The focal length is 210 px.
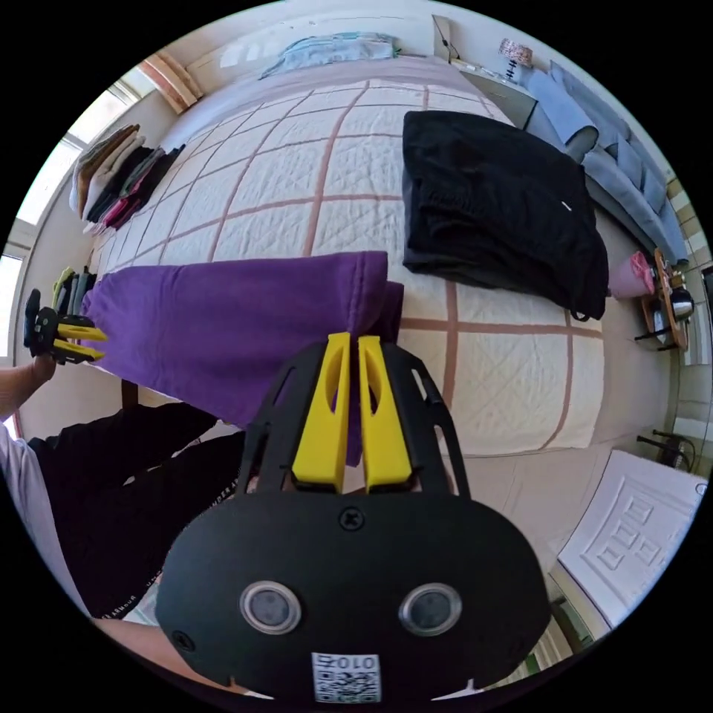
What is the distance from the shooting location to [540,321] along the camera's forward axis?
0.207 metres

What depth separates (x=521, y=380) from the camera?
21.0 centimetres

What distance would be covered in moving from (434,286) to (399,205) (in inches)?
5.39

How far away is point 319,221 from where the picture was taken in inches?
9.95

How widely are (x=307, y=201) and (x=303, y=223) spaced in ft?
0.156

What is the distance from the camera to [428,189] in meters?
0.162

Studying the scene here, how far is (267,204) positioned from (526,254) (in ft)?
1.232

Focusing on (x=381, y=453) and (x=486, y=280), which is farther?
(x=486, y=280)

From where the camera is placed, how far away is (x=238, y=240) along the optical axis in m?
0.267

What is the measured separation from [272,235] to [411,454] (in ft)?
1.077

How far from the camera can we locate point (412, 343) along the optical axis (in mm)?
229

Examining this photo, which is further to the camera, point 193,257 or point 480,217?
point 193,257

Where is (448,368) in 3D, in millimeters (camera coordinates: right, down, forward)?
(103, 5, 222)

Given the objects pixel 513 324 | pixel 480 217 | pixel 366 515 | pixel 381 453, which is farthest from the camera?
pixel 513 324

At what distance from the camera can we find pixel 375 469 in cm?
6.3

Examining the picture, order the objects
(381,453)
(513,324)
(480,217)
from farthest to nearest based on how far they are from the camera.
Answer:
(513,324)
(480,217)
(381,453)

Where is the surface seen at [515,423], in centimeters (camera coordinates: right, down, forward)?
(20.0, 7.6, 21.2)

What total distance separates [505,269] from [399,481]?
223mm

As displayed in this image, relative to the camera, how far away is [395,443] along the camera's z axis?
69 millimetres

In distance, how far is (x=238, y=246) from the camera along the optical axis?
265 millimetres

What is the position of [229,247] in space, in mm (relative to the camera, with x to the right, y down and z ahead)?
(-206, -186, 267)

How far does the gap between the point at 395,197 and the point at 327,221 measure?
10.7 centimetres
